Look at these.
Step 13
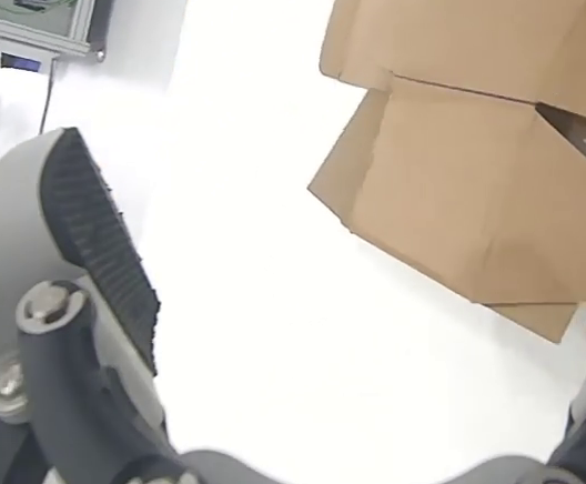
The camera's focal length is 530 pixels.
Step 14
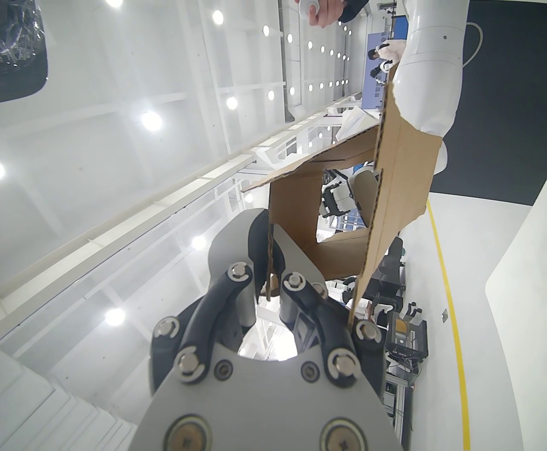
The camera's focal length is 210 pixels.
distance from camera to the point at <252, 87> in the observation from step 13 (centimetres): 41.9
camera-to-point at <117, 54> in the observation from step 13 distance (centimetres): 274.7
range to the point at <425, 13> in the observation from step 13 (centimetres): 25.1
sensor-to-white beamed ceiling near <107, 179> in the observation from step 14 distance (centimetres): 499.3
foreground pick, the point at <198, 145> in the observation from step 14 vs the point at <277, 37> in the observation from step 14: point at <198, 145> in the observation from step 14
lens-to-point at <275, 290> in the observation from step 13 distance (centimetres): 37.8
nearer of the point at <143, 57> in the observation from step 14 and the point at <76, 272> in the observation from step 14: point at <76, 272> in the observation from step 14
